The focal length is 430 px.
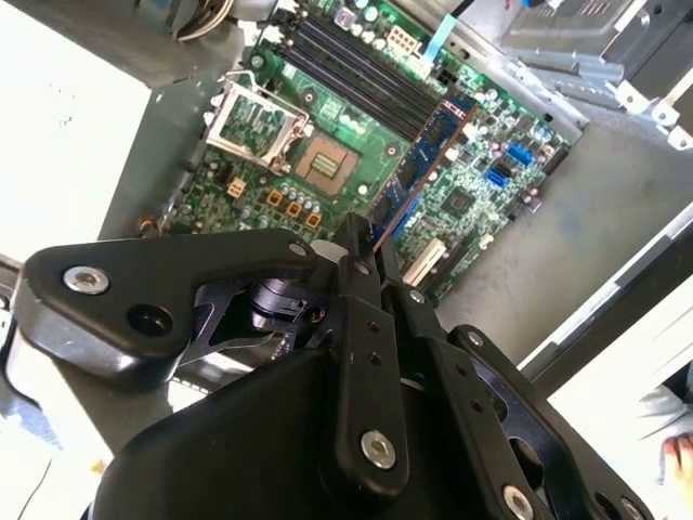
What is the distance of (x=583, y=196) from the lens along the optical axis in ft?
1.00

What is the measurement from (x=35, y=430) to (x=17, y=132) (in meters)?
0.17

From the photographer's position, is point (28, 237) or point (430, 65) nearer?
point (28, 237)

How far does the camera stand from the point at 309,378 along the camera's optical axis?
0.08 m

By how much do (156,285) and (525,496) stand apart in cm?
7.1

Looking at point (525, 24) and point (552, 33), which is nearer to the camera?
point (552, 33)

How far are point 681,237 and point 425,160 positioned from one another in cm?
15.4

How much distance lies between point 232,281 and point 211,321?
1.0 centimetres

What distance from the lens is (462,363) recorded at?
94 millimetres

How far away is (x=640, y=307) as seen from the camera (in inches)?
8.63

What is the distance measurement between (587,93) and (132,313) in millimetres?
270

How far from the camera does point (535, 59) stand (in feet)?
0.87

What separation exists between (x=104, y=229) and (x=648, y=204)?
0.31 meters

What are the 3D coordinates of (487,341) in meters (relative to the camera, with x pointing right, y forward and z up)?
(0.040, 0.119, -0.023)

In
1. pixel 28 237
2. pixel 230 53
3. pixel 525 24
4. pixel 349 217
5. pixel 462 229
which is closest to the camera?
pixel 349 217

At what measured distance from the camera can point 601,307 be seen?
22.5 cm

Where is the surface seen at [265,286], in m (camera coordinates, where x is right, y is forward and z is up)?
(-0.019, 0.104, -0.007)

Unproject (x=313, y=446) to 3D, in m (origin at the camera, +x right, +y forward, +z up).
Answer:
(-0.005, 0.067, -0.029)

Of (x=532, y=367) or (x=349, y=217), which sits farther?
(x=532, y=367)

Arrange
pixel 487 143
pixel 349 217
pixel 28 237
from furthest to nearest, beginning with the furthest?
1. pixel 487 143
2. pixel 28 237
3. pixel 349 217

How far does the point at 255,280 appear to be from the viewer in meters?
0.10

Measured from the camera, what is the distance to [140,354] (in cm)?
6.5

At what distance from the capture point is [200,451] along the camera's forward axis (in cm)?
5.8
